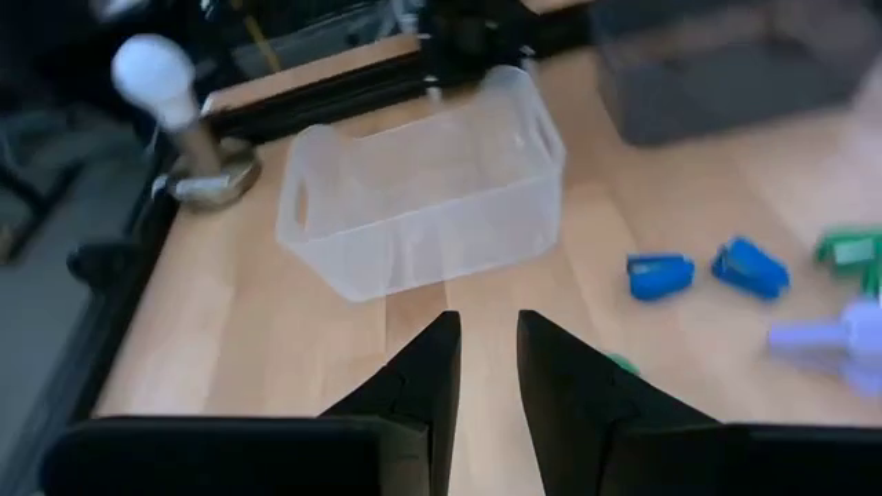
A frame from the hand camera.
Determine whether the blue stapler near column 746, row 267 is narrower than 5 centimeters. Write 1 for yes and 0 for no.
1

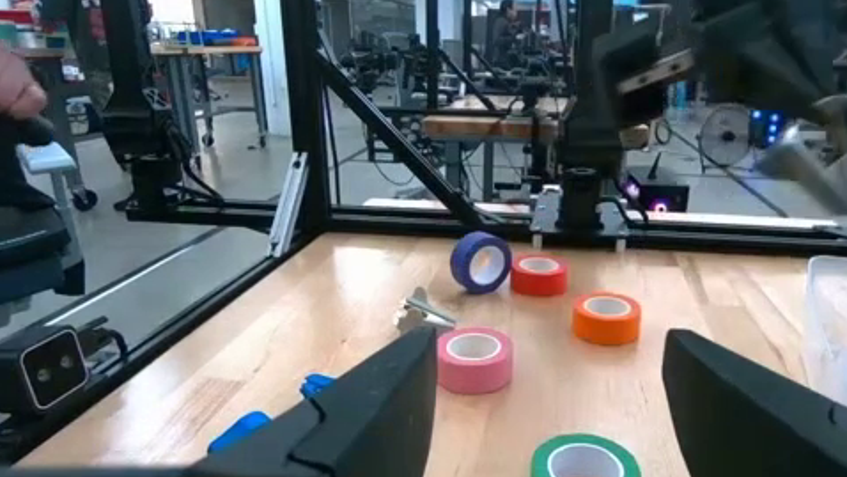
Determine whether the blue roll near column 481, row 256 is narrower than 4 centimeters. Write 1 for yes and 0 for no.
0

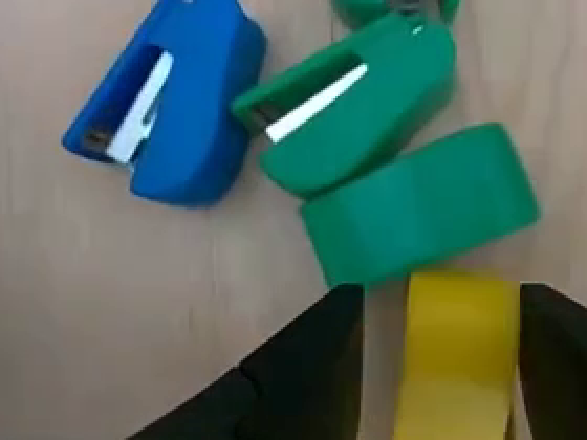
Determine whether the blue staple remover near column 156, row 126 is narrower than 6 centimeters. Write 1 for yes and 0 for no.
1

